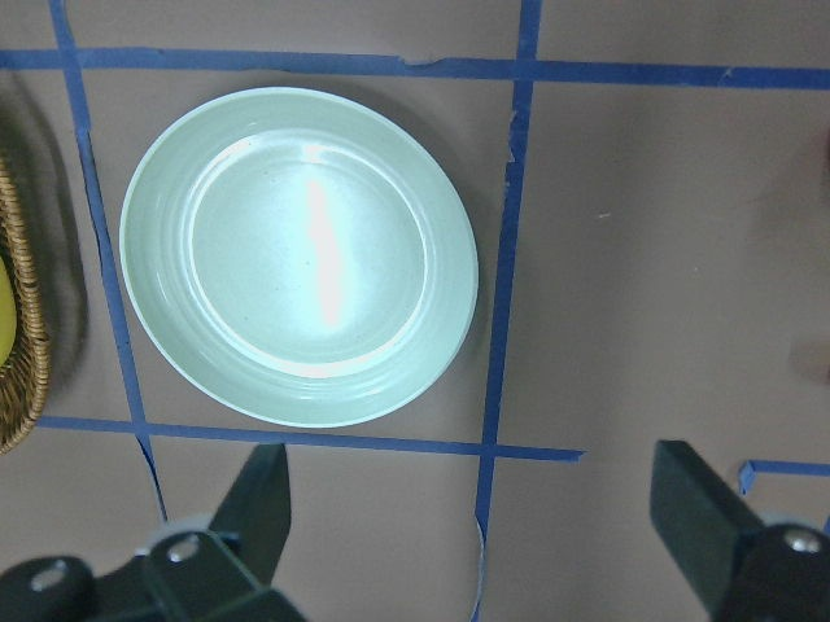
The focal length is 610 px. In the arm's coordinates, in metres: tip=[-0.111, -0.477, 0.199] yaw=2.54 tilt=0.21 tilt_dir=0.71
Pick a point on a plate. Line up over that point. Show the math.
Plate: pixel (301, 266)
Where the gripper would land: (470, 249)
Offset right in the picture ≈ -0.097 m
Offset up in the picture ≈ -0.014 m
Picture right, in the arm's axes = (cos(yaw), sin(yaw)) = (cos(2.54), sin(2.54)) = (-0.824, 0.566)
Picture up, in the arm's axes = (-sin(yaw), cos(yaw)) = (-0.566, -0.824)
Move = offset right × picture right + offset up × picture up = -0.097 × (-0.824, 0.566) + (-0.014) × (-0.566, -0.824) = (0.088, -0.043) m
Target = tip + move = (-0.111, -0.477) + (0.088, -0.043) = (-0.023, -0.520) m
Length of the move = √(0.088² + (-0.043)²) = 0.098 m
Already lined up (within 0.02 m)? 0.098 ≥ 0.02, so no
